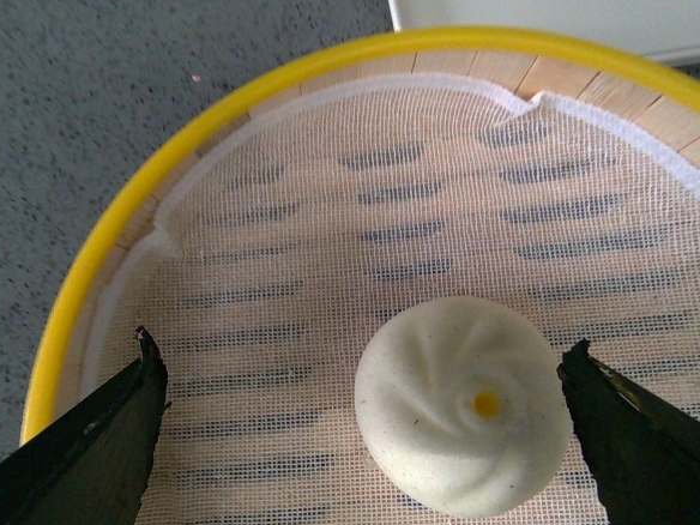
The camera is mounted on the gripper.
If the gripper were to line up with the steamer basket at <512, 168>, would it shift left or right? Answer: Right
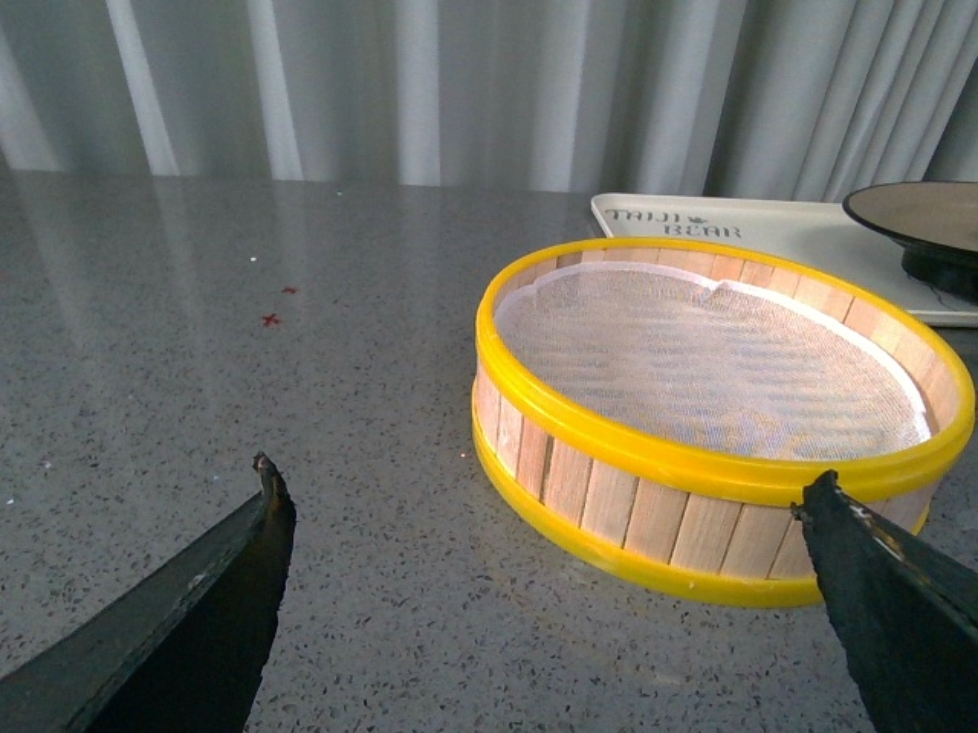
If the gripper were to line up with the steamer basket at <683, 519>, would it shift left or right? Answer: Right
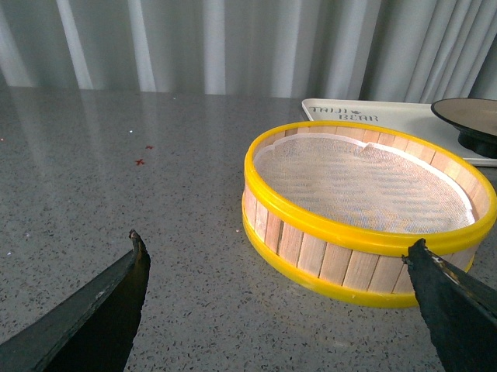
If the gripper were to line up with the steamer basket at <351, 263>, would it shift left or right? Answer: Right
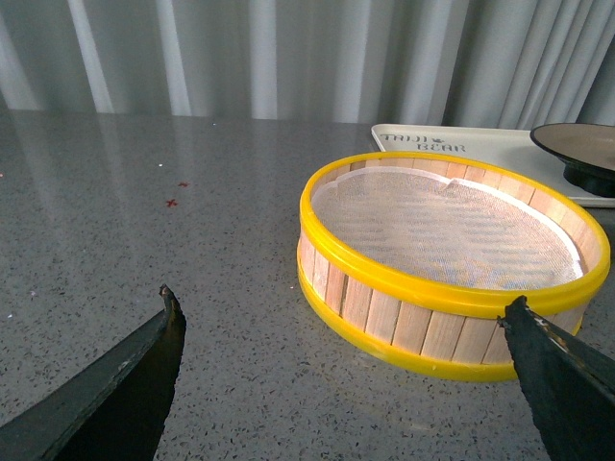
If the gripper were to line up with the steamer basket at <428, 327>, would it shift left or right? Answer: Right
